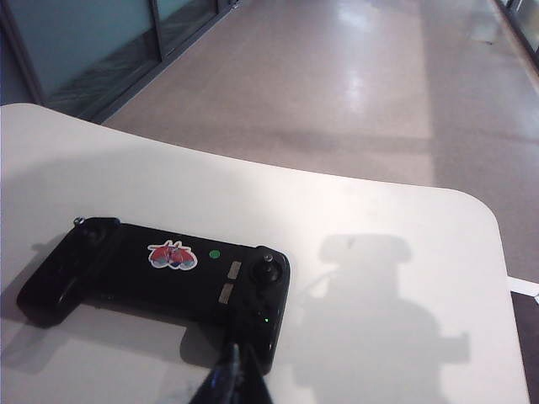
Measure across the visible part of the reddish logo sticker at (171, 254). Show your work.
True span ~ 4.3 cm
Edge pixels: (150, 253), (195, 257)
Apparent span = sqrt((195 - 150)**2 + (257 - 253)**2) = 45 px
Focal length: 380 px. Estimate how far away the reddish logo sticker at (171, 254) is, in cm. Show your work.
Depth = focal length * true span / apparent span = 380 * 4.3 / 45 = 36.3 cm
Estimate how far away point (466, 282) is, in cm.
38.7
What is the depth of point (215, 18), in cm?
294.3
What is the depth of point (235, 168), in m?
0.508
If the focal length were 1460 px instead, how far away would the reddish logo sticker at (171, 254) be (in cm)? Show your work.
Depth = focal length * true span / apparent span = 1460 * 4.3 / 45 = 139.5 cm
